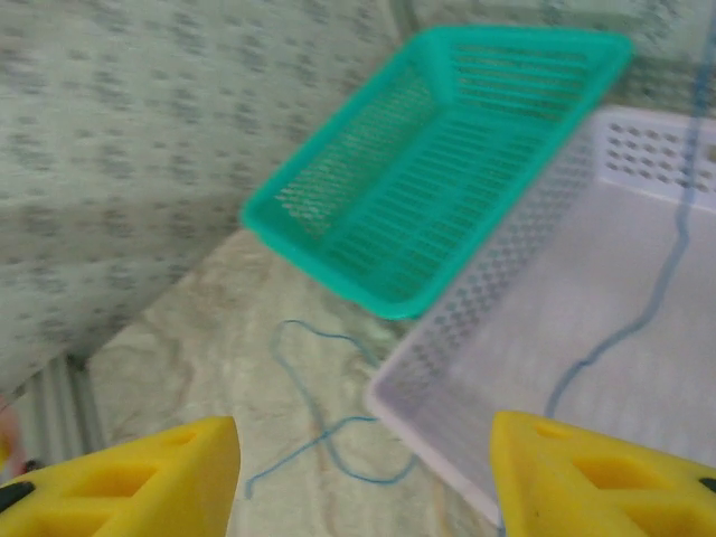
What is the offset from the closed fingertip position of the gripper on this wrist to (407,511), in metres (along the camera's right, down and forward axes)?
(0.037, 0.155, 0.247)

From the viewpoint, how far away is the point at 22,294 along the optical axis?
57.3 centimetres

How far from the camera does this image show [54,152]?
0.52 m

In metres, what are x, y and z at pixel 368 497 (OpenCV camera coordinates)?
(0.007, 0.188, 0.358)

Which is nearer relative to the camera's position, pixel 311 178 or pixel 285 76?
pixel 311 178

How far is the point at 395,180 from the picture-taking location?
0.56 metres

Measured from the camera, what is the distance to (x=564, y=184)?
0.40 metres

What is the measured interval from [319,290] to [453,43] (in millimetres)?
343

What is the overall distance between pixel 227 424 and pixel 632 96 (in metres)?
0.56

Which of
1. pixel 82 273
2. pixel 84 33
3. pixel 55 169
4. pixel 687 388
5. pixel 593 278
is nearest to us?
pixel 687 388

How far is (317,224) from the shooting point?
53.4cm

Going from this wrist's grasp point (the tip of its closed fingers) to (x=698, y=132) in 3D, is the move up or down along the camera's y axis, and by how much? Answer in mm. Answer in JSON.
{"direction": "up", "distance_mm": 143}

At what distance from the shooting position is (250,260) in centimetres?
59.0

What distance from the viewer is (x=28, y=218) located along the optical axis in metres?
0.53

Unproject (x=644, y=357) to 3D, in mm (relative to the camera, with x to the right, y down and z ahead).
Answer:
(220, 68, 334)

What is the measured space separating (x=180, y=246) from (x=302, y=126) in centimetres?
26.6

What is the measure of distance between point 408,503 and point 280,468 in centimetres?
12.7

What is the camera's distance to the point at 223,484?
0.281ft

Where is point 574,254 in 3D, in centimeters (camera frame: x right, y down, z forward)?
(20.1, -1.4, 40.6)

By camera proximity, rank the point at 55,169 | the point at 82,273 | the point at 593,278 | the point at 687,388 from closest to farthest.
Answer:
the point at 687,388 → the point at 593,278 → the point at 55,169 → the point at 82,273

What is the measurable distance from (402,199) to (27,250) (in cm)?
47.9

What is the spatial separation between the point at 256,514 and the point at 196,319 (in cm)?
26.5

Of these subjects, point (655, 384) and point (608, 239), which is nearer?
point (655, 384)

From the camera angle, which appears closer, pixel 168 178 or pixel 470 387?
pixel 470 387

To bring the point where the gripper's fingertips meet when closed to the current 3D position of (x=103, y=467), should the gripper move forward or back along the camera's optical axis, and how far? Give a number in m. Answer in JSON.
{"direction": "back", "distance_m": 0.022}

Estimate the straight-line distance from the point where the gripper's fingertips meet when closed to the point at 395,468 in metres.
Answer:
0.30

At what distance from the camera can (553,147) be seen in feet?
1.17
